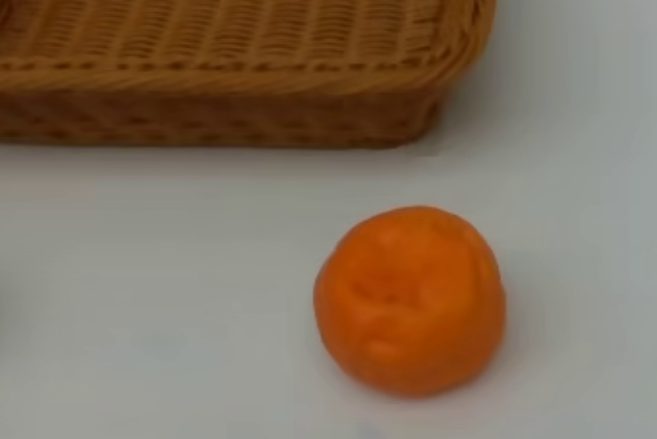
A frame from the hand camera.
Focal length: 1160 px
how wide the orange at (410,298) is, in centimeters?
Approximately 7.0cm
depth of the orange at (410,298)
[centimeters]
Approximately 42.0cm
